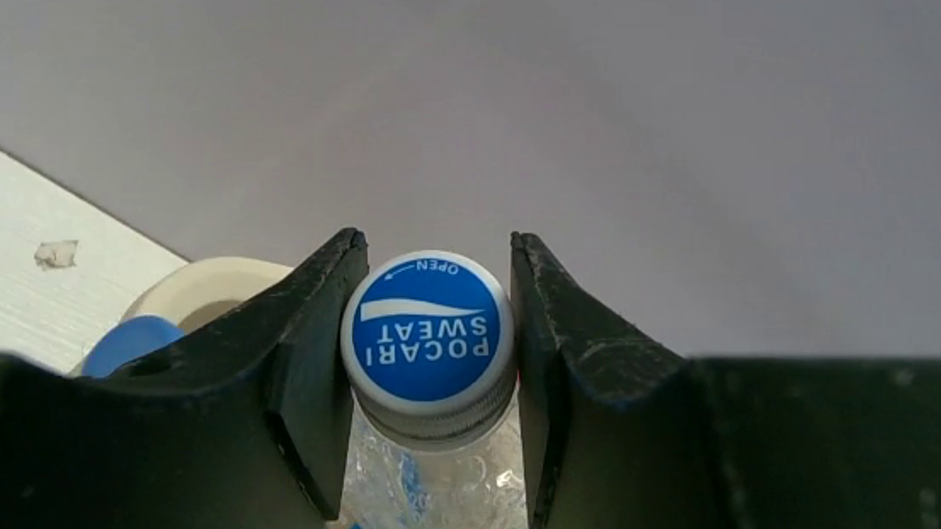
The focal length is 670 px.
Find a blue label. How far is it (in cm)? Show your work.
Position in the image: (426, 327)
Edge pixels: (353, 329), (499, 329)
Span in pixels = 499 - 353 = 146 px
Physical span ≈ 2.4 cm
Depth = focal length * physical span / span in pixels = 670 * 2.4 / 146 = 11.0 cm
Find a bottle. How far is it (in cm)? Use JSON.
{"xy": [436, 480], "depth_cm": 14.0}
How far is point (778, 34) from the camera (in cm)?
38.3
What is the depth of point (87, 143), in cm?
47.5
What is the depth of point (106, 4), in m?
0.398
